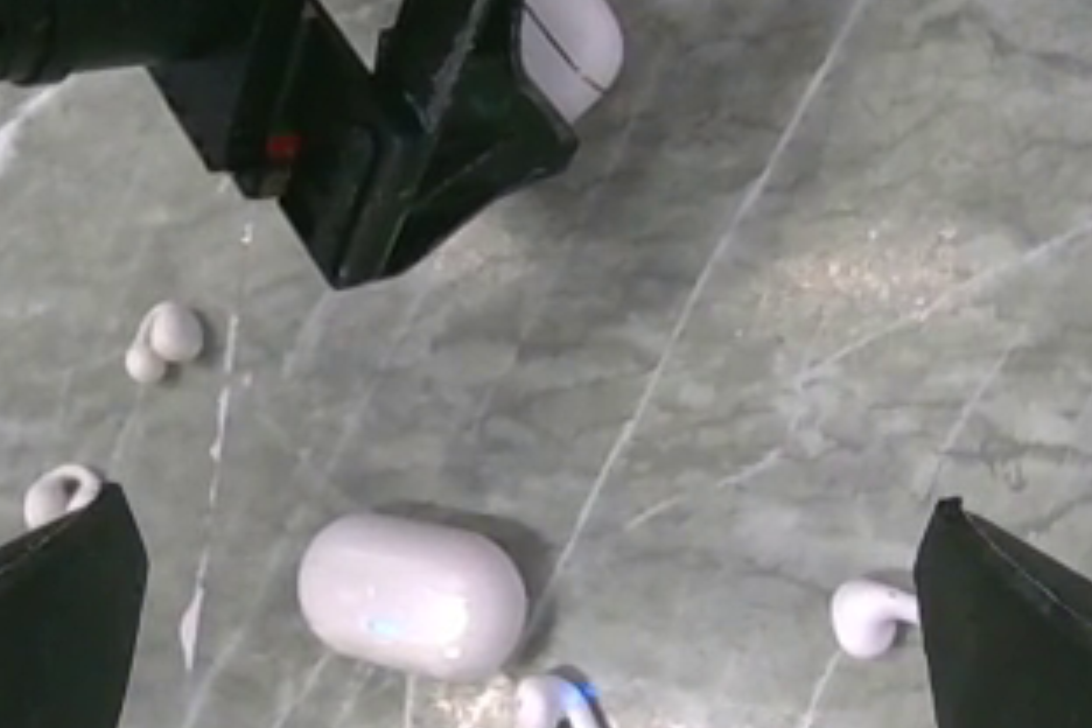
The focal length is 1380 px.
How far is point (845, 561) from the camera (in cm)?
33.5
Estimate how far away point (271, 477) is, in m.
0.412
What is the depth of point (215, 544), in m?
0.419
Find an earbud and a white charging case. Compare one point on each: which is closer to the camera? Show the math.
Earbud: pixel (169, 337), depth ≈ 41.8 cm
White charging case: pixel (400, 593), depth ≈ 36.0 cm
Comparison: 36.0 < 41.8
Closer: white charging case
